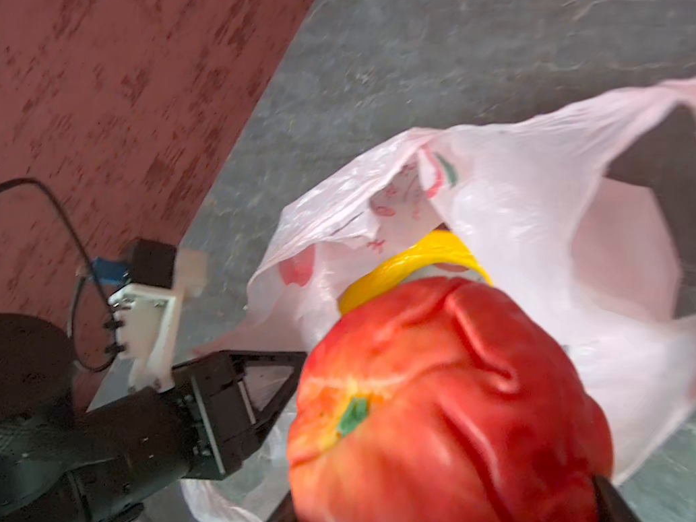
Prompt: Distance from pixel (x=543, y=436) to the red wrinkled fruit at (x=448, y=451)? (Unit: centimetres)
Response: 1.7 cm

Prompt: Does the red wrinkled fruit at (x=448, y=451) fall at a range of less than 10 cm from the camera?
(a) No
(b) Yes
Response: b

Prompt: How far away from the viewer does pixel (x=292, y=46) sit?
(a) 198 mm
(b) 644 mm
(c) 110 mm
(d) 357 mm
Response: b

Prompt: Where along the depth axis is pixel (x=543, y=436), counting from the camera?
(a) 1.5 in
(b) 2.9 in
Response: b

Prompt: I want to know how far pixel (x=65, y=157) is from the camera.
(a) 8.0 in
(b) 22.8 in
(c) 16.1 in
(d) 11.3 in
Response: b

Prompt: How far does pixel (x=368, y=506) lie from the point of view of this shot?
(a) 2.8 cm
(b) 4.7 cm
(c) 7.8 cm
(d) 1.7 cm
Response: c

